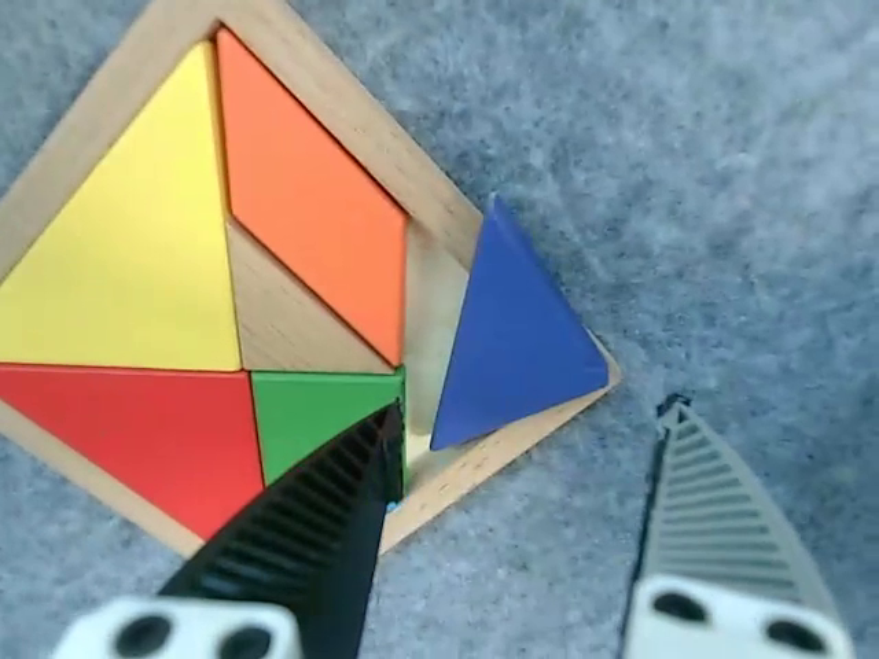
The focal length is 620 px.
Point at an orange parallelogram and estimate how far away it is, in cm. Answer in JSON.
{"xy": [309, 199], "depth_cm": 12.4}
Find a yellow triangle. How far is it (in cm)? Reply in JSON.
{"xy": [131, 262], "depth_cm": 13.1}
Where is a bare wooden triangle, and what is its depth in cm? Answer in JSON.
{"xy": [295, 323], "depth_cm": 13.5}
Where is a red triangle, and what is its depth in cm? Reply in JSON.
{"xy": [144, 427], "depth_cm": 14.8}
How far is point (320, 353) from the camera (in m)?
0.14
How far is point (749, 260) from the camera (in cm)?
13.4
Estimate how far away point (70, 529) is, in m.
0.17
